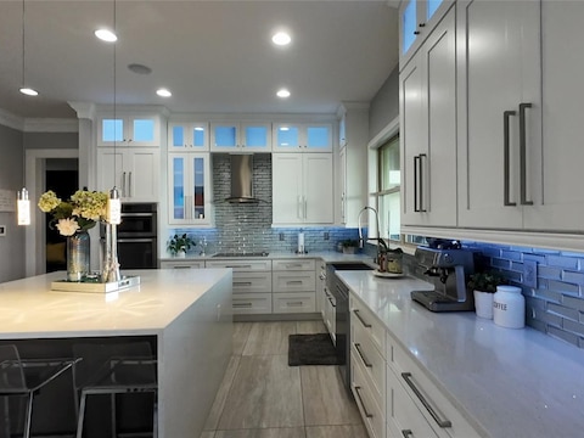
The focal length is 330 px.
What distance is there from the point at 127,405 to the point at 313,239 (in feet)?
10.8

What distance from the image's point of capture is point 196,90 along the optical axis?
3.75 metres

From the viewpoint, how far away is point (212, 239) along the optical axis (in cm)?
490

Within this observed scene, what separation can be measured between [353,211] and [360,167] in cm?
57

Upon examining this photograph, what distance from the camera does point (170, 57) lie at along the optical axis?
2991mm

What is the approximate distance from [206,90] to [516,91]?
3393 millimetres

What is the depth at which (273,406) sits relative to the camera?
8.03 ft

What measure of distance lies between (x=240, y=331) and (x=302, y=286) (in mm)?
973

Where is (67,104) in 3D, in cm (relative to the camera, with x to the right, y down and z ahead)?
(-283, -145, 421)

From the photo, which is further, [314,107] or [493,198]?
[314,107]

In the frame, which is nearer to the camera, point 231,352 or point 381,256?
point 381,256

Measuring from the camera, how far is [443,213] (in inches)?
58.7

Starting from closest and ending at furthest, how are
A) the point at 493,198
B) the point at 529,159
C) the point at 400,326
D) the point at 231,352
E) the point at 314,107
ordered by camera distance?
the point at 529,159
the point at 493,198
the point at 400,326
the point at 231,352
the point at 314,107

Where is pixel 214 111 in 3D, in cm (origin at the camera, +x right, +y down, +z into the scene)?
(-103, -145, 444)

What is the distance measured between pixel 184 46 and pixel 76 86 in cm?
170

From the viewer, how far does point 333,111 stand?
175 inches

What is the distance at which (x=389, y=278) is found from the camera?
2539mm

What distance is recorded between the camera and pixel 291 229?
495cm

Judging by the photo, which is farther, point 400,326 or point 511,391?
point 400,326

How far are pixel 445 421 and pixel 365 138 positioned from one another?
3.62 m

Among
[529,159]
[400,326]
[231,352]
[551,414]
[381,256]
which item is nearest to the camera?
[551,414]

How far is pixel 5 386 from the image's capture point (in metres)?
1.63

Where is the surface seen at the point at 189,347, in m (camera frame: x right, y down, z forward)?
(-0.56, 0.70, 1.82)
